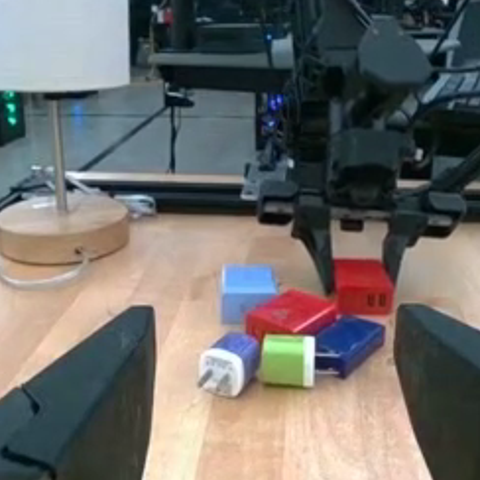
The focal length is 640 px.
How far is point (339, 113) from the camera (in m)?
0.592
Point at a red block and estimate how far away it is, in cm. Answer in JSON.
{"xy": [298, 313], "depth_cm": 46.5}
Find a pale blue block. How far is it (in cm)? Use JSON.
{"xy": [250, 286], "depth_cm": 51.1}
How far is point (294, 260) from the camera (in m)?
0.636
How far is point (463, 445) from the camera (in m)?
0.083
